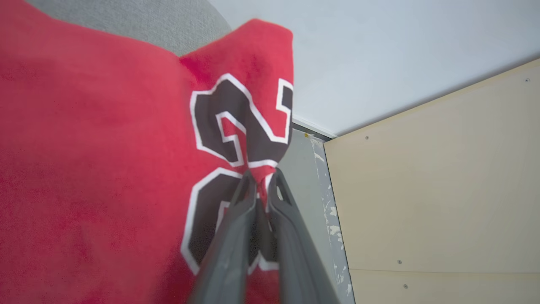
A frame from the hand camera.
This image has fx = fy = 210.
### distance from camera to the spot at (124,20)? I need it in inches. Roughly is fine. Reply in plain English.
The depth of the spot at (124,20) is 6 inches.

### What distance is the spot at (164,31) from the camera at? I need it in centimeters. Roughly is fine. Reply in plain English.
Relative to the camera, the spot at (164,31) sits at a depth of 19 centimeters.

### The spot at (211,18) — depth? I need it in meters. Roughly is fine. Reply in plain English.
Measured from the camera, the spot at (211,18) is 0.25 meters away.

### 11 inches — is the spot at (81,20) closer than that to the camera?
yes

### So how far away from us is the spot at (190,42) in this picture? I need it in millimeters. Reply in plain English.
The spot at (190,42) lies at roughly 214 millimeters from the camera.

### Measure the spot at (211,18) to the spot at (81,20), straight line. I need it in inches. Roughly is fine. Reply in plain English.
The spot at (211,18) and the spot at (81,20) sit about 6 inches from each other.

